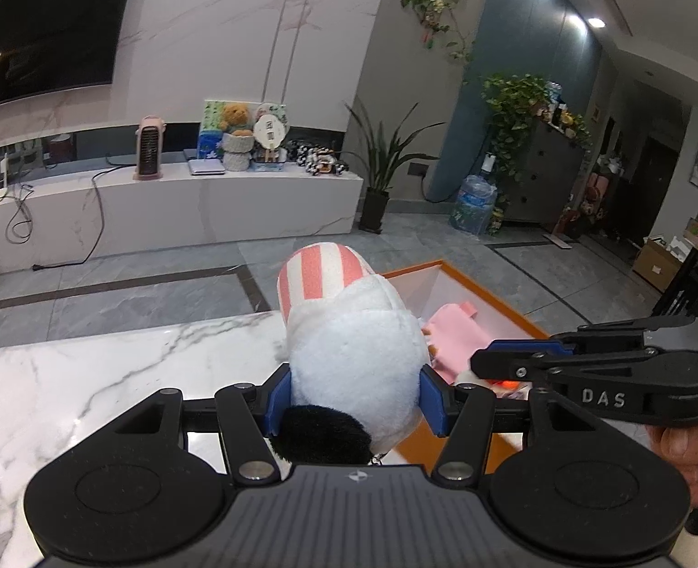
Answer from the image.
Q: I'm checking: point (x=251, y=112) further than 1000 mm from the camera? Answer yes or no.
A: Yes.
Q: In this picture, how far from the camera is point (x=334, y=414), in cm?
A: 11.9 cm.
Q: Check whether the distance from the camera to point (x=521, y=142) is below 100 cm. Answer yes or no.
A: No.
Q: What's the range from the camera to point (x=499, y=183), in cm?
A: 223.6 cm.
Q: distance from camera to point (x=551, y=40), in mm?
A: 1930 mm.
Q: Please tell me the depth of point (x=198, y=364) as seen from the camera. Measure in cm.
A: 37.7 cm.
